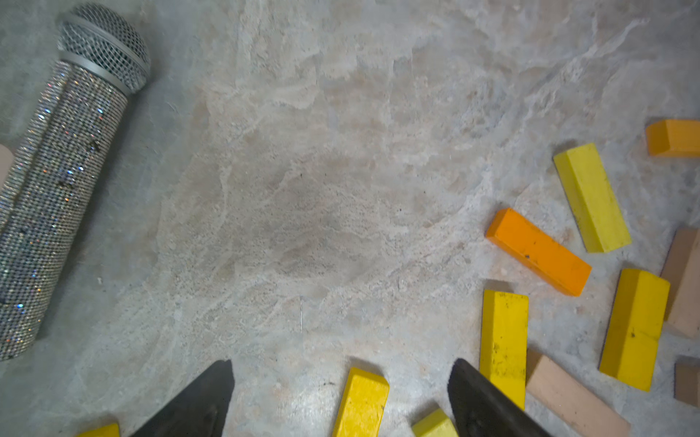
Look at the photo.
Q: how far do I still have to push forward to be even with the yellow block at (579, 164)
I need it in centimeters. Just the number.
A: 15.1
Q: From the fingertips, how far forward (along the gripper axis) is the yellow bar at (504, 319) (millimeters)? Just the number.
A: 78
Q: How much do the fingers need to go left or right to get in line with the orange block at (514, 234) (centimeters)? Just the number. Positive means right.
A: +14.3
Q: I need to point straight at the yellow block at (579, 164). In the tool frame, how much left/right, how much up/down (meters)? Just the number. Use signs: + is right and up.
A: +0.209, +0.039
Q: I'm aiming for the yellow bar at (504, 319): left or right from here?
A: right
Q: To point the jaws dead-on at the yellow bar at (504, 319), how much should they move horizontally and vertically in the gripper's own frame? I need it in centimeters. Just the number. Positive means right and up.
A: +12.9, -5.7
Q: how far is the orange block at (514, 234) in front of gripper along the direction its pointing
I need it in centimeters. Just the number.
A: 11.5
